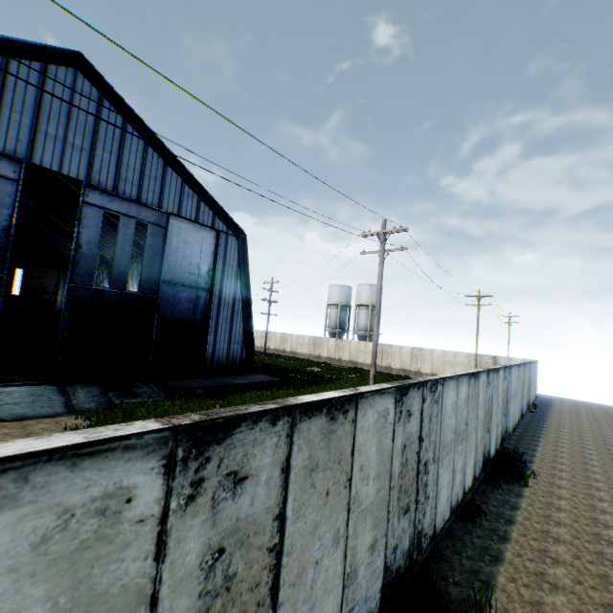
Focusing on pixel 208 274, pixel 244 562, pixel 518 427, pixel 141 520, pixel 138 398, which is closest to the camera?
pixel 141 520

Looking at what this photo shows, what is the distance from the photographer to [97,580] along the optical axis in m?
1.80

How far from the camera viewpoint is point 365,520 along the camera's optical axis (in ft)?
13.9

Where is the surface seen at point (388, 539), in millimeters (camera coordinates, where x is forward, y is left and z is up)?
(4805, -1284, -3656)

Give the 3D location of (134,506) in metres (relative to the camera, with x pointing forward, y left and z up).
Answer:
(1.94, 1.09, -1.27)

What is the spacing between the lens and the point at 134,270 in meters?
38.6

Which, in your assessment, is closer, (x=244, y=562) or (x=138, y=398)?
(x=244, y=562)

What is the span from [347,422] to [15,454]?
3.10 m

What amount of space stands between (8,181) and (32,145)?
2.21 metres

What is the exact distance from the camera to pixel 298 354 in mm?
47906

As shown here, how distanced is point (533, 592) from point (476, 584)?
1.05 meters

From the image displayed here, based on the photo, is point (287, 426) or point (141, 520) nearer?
point (141, 520)

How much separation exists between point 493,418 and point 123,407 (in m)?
15.7

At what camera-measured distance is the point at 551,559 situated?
681 cm

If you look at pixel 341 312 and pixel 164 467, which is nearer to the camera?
pixel 164 467

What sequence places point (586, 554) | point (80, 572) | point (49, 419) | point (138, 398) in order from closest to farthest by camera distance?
1. point (80, 572)
2. point (586, 554)
3. point (49, 419)
4. point (138, 398)

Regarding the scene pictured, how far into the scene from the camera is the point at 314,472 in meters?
3.34

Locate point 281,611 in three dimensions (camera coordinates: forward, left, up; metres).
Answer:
(2.99, 0.25, -2.97)

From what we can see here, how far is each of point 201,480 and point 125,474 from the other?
0.58m

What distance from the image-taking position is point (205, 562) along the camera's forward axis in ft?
7.68

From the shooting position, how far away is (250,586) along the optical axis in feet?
8.81

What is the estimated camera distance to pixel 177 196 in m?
20.2

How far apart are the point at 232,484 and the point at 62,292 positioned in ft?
215
